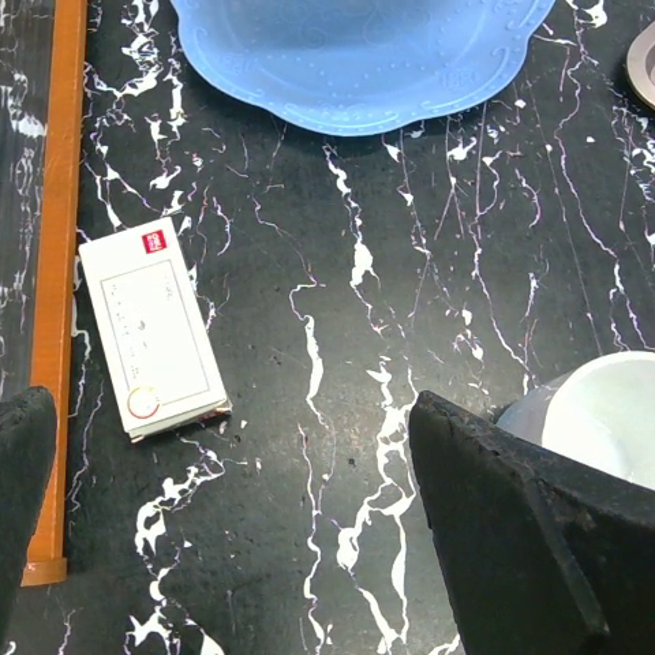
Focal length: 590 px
A person stands in front of the camera, facing it. Which of their hands, right or left, is nearer to the white mug?
left

The white mug would fall on which page of a book spread, right or left, if the image is printed as-is?
right

Which side of the small white box at x=156, y=344 would you tap to send it away from the middle of the picture, right or left?
right

